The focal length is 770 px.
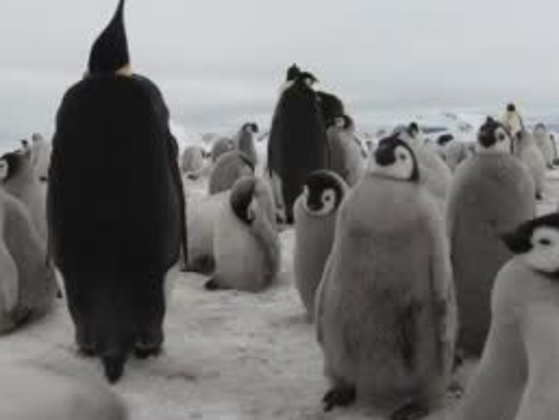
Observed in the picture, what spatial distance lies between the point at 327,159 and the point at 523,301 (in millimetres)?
6527

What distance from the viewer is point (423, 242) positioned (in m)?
3.44

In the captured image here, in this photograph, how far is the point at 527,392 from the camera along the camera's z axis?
2.64 metres

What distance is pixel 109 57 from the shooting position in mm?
4088

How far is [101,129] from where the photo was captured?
3.97 m

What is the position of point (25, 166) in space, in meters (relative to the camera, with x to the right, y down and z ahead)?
(-2.03, -0.34, 5.95)

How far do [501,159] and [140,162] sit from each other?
6.28 ft

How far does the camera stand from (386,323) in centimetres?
344

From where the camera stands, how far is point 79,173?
4032 mm

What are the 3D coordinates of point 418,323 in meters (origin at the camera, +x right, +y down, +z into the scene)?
(0.58, 0.47, 3.43)

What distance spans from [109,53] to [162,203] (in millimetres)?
874

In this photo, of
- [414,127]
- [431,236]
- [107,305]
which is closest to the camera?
[431,236]

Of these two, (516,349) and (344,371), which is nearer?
(516,349)

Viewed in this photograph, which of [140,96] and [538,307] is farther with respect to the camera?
[140,96]

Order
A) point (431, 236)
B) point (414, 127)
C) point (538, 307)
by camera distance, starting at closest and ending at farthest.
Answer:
point (538, 307) < point (431, 236) < point (414, 127)

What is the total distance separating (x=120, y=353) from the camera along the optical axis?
13.2ft

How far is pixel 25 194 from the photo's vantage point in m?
5.85

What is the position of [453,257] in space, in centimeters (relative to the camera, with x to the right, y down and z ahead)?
(89, 24, 422)

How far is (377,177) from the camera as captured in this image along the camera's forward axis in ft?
11.7

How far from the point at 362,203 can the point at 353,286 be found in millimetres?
368

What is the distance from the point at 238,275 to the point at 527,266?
348 cm

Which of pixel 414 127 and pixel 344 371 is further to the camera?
pixel 414 127

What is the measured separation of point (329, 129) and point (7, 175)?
16.4 ft
